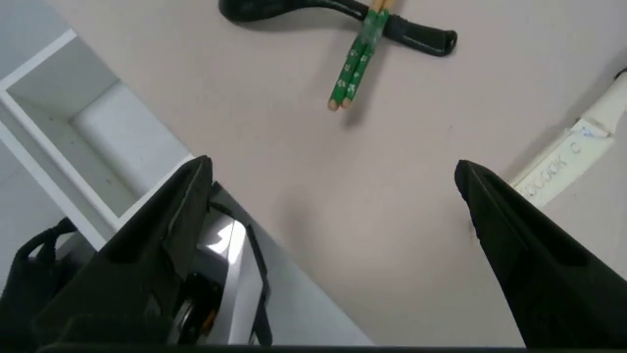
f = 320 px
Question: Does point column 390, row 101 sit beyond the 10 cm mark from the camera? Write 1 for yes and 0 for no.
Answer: 1

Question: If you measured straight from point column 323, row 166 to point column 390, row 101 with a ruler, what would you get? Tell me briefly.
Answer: About 5.9 cm.

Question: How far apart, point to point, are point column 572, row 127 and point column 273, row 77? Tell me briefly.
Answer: It's about 19.3 cm.

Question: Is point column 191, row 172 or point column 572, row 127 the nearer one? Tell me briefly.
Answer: Point column 191, row 172, by the look of it.

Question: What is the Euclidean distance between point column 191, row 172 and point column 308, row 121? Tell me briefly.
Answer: 9.6 cm

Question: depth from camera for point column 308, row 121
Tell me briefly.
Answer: I'd estimate 18.8 cm.

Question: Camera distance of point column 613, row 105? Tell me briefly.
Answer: Around 19.9 cm.

